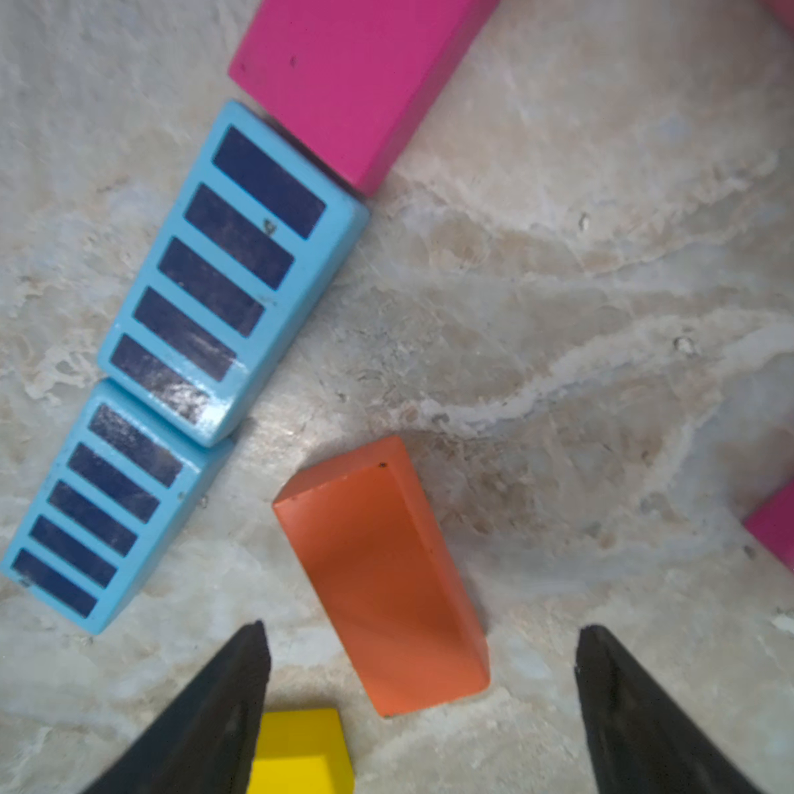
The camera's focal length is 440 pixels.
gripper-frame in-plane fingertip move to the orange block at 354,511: left 1.7 cm, then up 2.3 cm
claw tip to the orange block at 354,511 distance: 3.2 cm
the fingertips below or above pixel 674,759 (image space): above
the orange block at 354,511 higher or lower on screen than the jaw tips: higher
